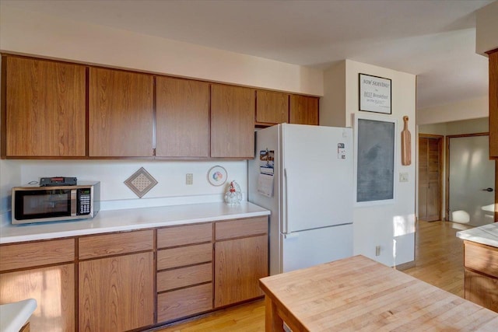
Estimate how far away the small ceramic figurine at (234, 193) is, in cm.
256.1
